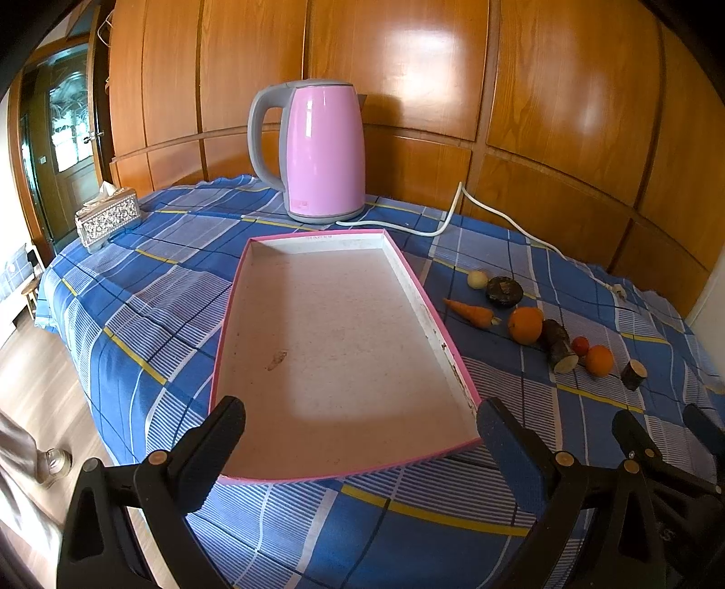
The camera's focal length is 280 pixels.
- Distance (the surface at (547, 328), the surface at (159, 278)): 0.508 m.
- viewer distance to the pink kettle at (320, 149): 0.361 m.
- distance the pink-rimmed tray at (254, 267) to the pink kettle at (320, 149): 0.204 m.
